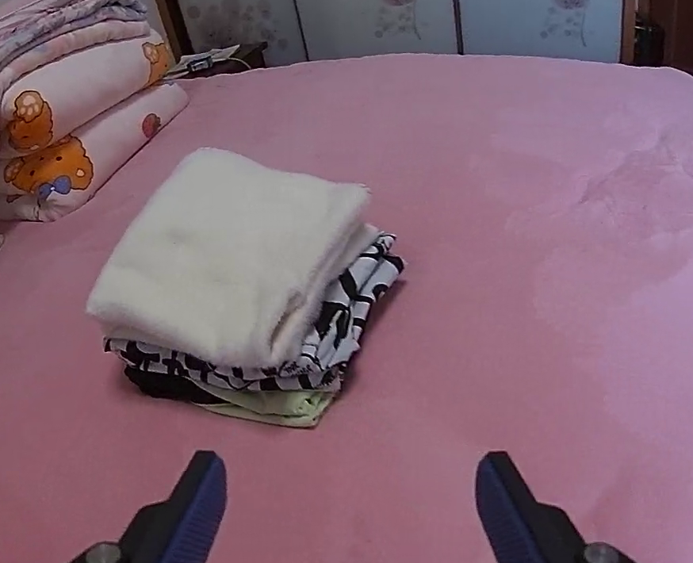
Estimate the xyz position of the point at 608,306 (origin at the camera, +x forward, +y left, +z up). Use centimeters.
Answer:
(48.4, -29.1, -2.2)

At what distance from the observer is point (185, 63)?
6.555 feet

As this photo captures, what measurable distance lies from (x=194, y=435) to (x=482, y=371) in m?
0.298

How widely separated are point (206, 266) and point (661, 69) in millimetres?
1312

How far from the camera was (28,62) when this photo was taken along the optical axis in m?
0.850

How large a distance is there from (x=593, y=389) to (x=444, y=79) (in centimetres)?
92.8

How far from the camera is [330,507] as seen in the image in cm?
37.1

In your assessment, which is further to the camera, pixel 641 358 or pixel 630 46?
pixel 630 46

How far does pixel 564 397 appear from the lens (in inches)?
16.04

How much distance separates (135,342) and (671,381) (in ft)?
1.878

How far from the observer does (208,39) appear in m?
2.196

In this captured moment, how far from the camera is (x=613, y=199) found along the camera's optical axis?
0.634 m

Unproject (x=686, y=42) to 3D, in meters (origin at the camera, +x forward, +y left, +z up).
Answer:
(1.901, -1.794, 1.345)

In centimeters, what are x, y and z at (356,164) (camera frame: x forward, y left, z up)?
(83.1, -1.7, 20.5)

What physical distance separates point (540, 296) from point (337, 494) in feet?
1.023

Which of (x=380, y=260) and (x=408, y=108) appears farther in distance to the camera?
(x=408, y=108)

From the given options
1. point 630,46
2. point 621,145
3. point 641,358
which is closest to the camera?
point 641,358

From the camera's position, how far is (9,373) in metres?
0.594

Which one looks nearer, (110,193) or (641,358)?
(641,358)

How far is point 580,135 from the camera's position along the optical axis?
31.35 inches

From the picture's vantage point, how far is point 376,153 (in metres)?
0.850

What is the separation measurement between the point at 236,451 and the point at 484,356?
0.262 meters

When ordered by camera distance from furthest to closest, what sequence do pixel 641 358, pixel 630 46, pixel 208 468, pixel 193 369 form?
pixel 630 46
pixel 193 369
pixel 641 358
pixel 208 468
